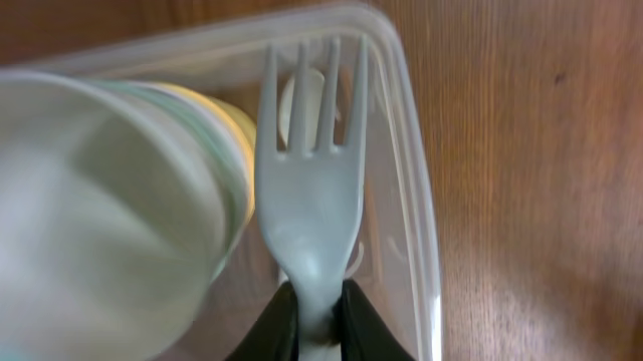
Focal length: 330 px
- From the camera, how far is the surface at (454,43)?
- 19.9 cm.
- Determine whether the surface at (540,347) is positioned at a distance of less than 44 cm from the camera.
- Yes.
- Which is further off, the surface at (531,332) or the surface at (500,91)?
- The surface at (531,332).
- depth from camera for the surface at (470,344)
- 26.2 cm.
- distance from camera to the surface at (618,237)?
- 23.4 cm.
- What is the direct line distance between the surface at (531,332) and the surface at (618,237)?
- 9.6 cm.
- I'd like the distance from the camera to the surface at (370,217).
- 23.1 cm.
